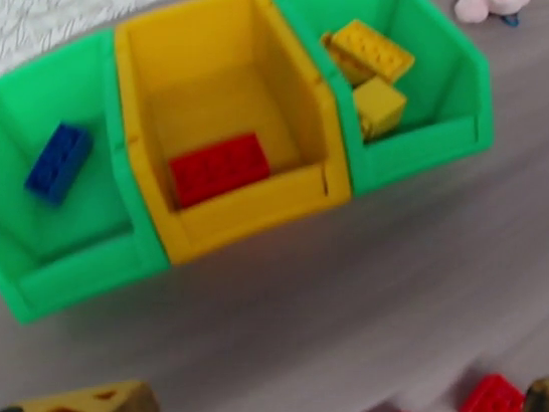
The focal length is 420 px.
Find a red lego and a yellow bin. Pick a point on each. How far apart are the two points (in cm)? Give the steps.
Red lego: at (218, 167), depth: about 27.3 cm
Yellow bin: at (247, 208), depth: about 24.4 cm
Offset across the image: about 3.8 cm
Depth offset = 27.3 - 24.4 = 2.9 cm
Total distance = sqrt(offset across the image^2 + depth offset^2) = sqrt(3.8^2 + 2.9^2) = 4.8 cm
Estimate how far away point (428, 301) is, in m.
0.271
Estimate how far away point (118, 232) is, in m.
0.269
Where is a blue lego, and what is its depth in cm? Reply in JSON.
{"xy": [60, 162], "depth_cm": 26.5}
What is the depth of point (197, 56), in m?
0.318
